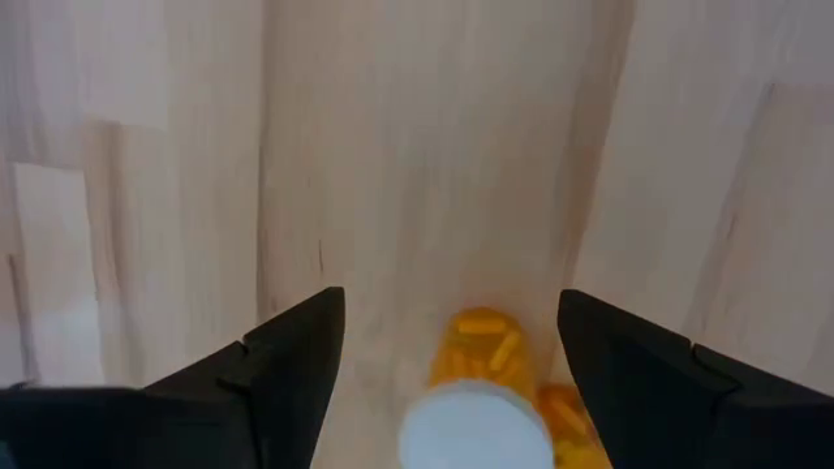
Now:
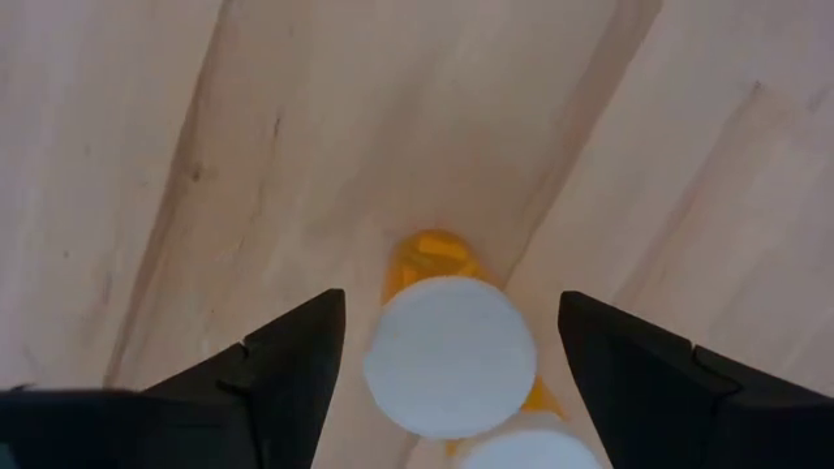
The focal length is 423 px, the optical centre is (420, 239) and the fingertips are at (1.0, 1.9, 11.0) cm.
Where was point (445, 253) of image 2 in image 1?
[481, 330]
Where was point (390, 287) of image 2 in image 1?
[438, 370]
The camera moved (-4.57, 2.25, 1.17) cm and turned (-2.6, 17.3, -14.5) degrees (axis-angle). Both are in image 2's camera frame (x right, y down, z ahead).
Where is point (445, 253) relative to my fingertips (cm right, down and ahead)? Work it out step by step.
Match in image 1: (481, 330)
Lens distortion: small
Without the rotation = (481, 330) rotated by (2.6, -17.3, 14.5) degrees = (331, 307)
Parallax in x = 331 - 445 = -114 px
Pixels from centre = 331 - 420 = -89 px
Depth = (focal length × move right - pixels from centre × move ahead) / parallax = (423 × (-4.57) - (-89) × 1.17) / (-114) = (-1933.11 - (-104.13)) / (-114) = -1828.98 / (-114) = 16.0 cm
Right of the camera = (x - centre x) × depth / focal length = (445 - 420) × 16.0 / 423 = 0.9 cm
Down from the camera = (y - centre y) × depth / focal length = (253 - 239) × 16.0 / 423 = 0.5 cm
From the fingertips = (right, down, depth) - fingertips = (0.9, 0.5, 16.0) - (1.0, 1.9, 11.0) = (-0.1, -1.4, 5.0) cm
Between the fingers? no
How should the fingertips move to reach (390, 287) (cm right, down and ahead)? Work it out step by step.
Match in image 1: (438, 370)
Lens distortion: small
Without the rotation = (438, 370) rotated by (2.6, -17.3, 14.5) degrees = (277, 339)
Parallax in x = 277 - 390 = -113 px
Pixels from centre = 277 - 420 = -143 px
Depth = (focal length × move right - pixels from centre × move ahead) / parallax = (423 × (-4.57) - (-143) × 1.17) / (-113) = (-1933.11 - (-167.31)) / (-113) = -1765.8 / (-113) = 15.6 cm
Right of the camera = (x - centre x) × depth / focal length = (390 - 420) × 15.6 / 423 = -1.1 cm
Down from the camera = (y - centre y) × depth / focal length = (287 - 239) × 15.6 / 423 = 1.8 cm
From the fingertips = (right, down, depth) - fingertips = (-1.1, 1.8, 15.6) - (1.0, 1.9, 11.0) = (-2.1, -0.1, 4.6) cm
Between the fingers? no
